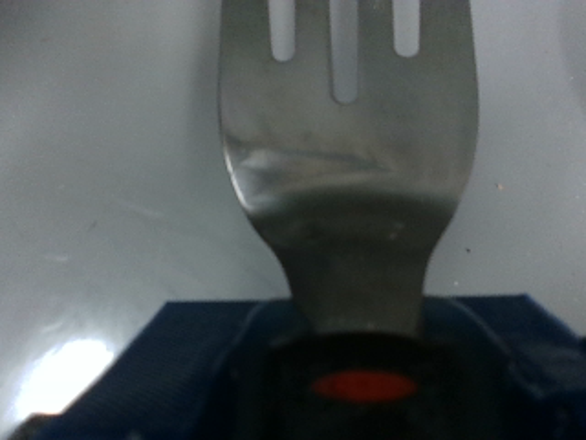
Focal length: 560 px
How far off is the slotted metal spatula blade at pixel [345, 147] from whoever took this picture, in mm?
Approximately 107 mm

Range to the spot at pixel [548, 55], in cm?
Approximately 14.4 cm

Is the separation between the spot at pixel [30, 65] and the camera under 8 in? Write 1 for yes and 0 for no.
1

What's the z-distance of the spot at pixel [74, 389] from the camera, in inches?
Approximately 4.5 in

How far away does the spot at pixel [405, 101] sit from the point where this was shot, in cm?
Approximately 10.9 cm

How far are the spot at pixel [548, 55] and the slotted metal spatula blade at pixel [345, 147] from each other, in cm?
Approximately 7.1 cm

